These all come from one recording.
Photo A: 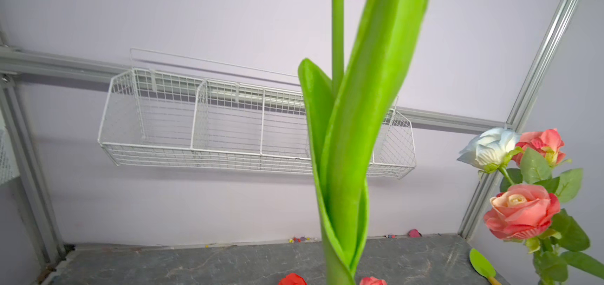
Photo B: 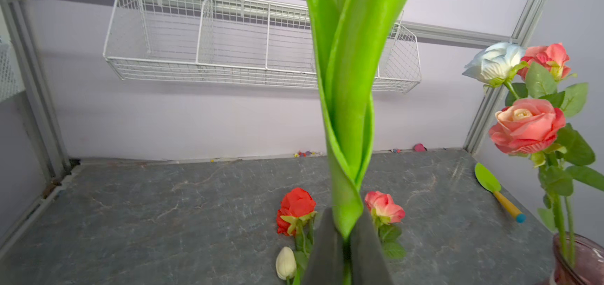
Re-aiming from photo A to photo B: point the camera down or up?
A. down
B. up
A
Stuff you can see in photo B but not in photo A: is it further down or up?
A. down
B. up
A
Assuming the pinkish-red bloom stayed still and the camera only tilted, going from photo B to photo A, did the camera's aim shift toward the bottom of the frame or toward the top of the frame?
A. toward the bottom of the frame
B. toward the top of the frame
B
